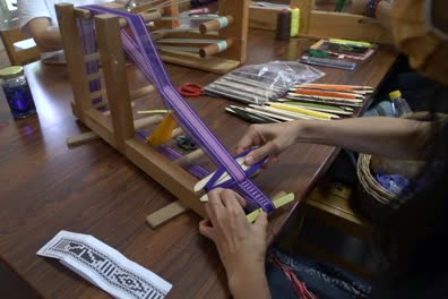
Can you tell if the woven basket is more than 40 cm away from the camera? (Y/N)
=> Y.
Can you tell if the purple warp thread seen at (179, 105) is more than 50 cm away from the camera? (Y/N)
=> Y.
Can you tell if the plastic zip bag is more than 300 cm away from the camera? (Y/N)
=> N.
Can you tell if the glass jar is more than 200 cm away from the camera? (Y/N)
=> N.
